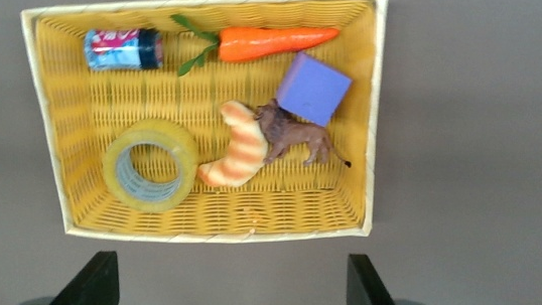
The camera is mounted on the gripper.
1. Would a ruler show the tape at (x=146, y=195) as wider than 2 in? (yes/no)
yes
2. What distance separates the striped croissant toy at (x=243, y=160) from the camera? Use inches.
It's roughly 19.2 in from the lens.
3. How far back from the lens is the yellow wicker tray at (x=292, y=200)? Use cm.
I'd say 52.2 cm.
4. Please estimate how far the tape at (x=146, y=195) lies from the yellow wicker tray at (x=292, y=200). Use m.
It comes to 0.190 m.
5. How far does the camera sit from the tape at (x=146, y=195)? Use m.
That's 0.498 m.
